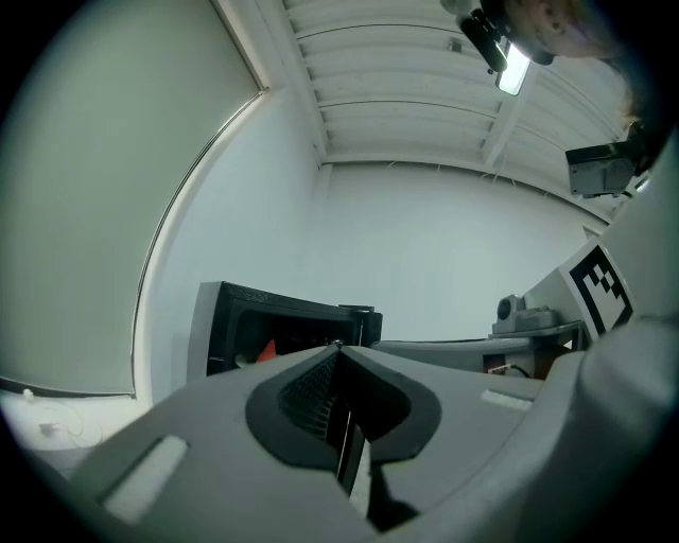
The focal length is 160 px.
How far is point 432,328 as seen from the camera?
1.15m

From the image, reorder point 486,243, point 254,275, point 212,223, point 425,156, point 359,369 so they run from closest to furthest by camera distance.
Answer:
1. point 359,369
2. point 212,223
3. point 254,275
4. point 486,243
5. point 425,156

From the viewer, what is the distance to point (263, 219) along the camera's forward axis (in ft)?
3.11

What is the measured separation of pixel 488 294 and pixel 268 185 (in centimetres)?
199.4

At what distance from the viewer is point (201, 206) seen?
52.6 cm

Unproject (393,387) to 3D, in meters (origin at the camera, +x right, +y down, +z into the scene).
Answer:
(0.024, 0.053, 0.060)

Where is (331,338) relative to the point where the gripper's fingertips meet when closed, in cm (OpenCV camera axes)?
(-3.2, 14.6, 32.5)

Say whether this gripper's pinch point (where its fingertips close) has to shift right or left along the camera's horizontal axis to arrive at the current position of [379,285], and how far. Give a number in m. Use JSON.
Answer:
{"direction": "right", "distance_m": 0.324}

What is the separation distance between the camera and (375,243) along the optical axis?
1.44m

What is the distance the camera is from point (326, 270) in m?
1.43

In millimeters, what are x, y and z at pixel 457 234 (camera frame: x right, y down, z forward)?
(1138, -333, 1328)

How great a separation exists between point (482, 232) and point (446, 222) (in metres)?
0.42

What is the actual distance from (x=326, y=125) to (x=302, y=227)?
4.264 feet

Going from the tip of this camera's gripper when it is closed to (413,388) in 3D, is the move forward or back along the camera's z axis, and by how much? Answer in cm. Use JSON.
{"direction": "back", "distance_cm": 5.5}

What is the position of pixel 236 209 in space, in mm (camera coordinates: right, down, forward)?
(-542, -313, 724)

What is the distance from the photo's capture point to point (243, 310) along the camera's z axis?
205 millimetres

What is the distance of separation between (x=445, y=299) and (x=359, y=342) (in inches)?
44.55

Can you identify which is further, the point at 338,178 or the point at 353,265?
the point at 338,178

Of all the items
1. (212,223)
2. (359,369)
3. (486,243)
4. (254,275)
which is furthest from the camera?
(486,243)

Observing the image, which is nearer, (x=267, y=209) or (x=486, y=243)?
(x=267, y=209)

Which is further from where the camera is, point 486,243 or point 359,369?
point 486,243

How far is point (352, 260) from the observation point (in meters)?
1.42

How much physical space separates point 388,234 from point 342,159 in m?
1.17

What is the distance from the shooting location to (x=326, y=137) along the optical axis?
1.60m

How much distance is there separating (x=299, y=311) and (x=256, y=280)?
30.39 inches

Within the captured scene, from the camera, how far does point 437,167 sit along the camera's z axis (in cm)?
159.3

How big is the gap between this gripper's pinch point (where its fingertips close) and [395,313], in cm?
124.9
